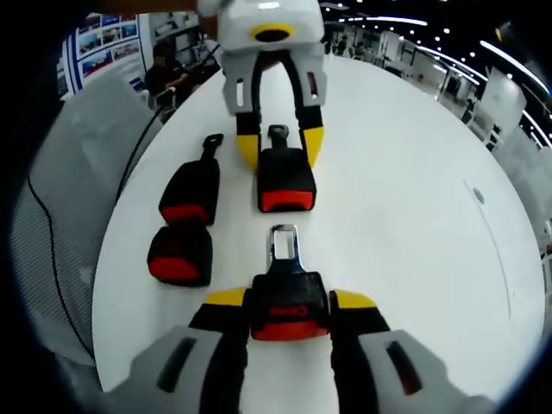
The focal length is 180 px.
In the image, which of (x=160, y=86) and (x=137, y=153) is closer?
(x=137, y=153)

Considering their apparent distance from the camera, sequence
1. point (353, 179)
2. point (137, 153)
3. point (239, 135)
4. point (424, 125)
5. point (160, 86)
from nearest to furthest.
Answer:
point (239, 135) < point (353, 179) < point (137, 153) < point (424, 125) < point (160, 86)

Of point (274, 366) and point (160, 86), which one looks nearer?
point (274, 366)

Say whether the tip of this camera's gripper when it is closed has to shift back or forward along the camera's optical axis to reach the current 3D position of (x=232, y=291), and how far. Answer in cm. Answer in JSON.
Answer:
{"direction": "back", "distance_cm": 2.7}

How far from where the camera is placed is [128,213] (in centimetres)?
16.7

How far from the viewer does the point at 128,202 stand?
17.7 centimetres

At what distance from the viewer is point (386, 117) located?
31.8 centimetres

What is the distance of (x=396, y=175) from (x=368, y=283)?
15.7 cm

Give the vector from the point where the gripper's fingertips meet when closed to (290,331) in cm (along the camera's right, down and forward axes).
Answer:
(0.2, 1.6, -2.8)

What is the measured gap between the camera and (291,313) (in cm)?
10.1

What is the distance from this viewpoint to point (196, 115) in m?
0.304

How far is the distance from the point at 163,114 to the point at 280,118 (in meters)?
1.640

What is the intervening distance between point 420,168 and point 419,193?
0.066m

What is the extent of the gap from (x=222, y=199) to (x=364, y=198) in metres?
0.151

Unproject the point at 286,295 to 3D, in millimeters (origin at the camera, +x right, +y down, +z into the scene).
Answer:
(3, 56, 110)

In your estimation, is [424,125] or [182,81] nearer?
[424,125]

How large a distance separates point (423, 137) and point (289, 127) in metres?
0.306

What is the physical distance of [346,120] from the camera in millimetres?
288

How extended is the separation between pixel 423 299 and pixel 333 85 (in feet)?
1.784

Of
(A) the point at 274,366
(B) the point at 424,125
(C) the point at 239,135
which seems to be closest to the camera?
(A) the point at 274,366

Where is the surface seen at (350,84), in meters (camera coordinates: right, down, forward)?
(0.226, -0.413, 0.460)

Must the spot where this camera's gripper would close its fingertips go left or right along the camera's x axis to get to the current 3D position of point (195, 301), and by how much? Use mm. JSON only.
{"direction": "left", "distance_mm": 73}

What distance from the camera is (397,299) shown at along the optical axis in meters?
0.122

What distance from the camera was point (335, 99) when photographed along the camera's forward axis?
351mm

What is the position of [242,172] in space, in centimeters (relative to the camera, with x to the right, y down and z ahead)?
(-4.4, -4.4, 20.2)

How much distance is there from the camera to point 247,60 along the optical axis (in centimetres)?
12.2

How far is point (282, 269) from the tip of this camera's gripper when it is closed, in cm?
1.9
